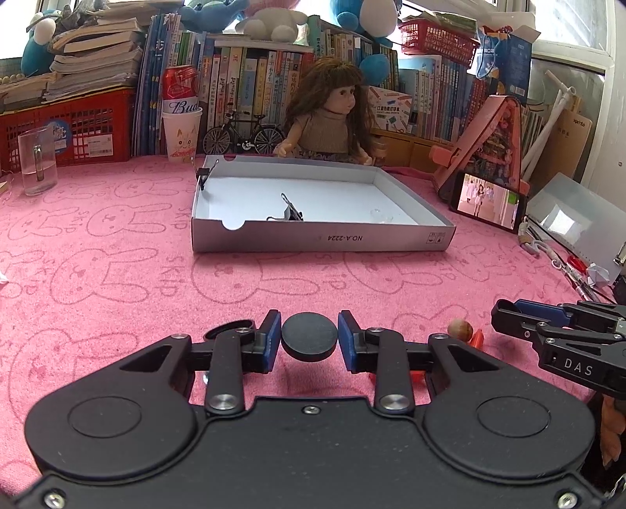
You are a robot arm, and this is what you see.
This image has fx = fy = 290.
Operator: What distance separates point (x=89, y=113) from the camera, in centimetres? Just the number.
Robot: 41
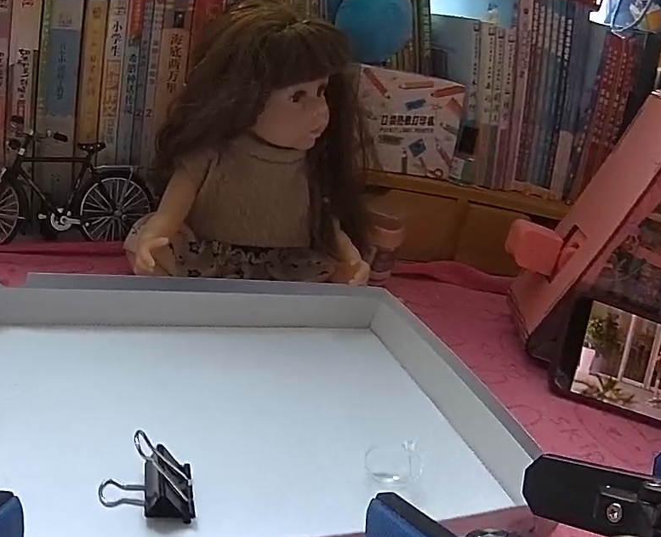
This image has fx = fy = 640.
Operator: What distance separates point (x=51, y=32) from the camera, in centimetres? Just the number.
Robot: 47
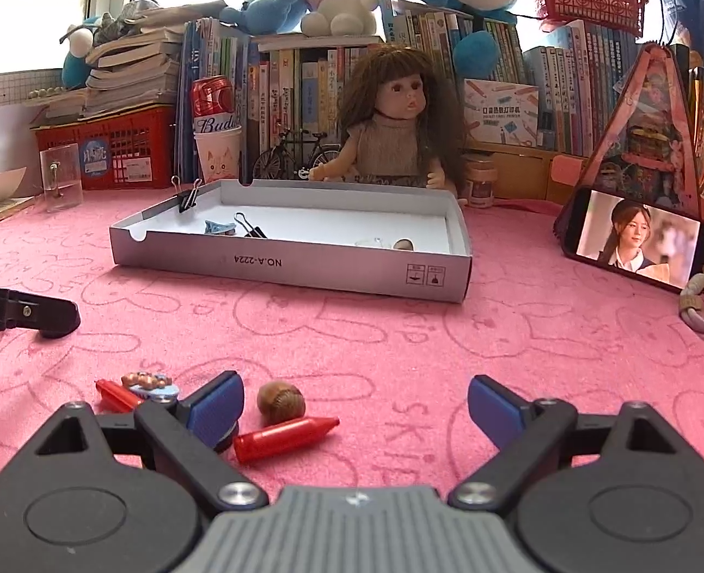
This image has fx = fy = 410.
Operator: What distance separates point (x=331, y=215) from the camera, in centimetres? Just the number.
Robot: 47
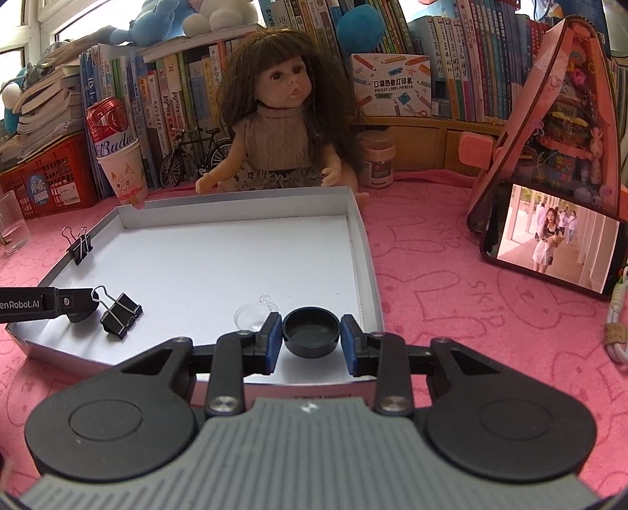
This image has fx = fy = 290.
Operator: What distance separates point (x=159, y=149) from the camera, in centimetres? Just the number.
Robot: 45
